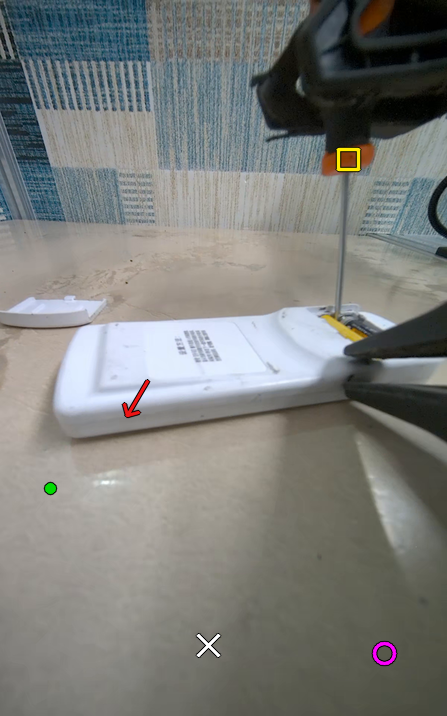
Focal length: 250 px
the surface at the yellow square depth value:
9.7 cm
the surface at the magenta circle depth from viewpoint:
4.7 cm
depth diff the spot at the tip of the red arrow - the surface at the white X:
3.1 cm
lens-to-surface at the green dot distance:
6.9 cm
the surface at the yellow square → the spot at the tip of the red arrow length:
12.3 cm
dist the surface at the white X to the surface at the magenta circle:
3.1 cm
